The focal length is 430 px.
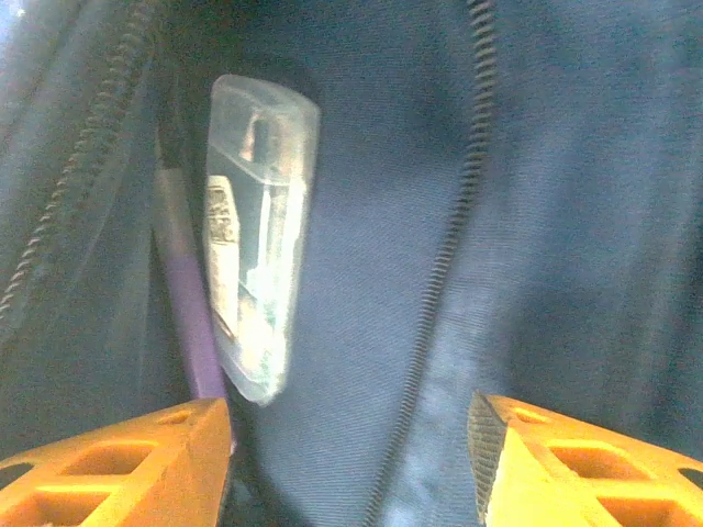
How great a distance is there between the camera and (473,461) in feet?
0.304

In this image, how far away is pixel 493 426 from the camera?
0.081 meters

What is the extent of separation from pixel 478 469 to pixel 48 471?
0.251ft

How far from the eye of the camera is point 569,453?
0.237ft

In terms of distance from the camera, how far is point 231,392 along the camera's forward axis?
177 millimetres

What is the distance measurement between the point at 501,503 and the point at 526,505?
0.45 inches

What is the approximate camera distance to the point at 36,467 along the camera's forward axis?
6.3 centimetres

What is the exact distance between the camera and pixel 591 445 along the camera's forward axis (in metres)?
0.071

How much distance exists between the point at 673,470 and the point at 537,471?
0.064ft

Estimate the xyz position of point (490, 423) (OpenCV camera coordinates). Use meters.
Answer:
(0.027, 0.031, 0.082)

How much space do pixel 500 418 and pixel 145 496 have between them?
0.059m

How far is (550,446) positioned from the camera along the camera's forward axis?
0.232 ft

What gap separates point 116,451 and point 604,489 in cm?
7.5

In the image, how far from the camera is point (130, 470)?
73mm

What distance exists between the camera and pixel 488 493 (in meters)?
0.084

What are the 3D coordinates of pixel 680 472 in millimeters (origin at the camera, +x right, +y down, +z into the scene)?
(48, 31, 62)

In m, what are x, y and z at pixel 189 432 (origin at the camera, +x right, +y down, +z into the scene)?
(-0.027, 0.029, 0.074)
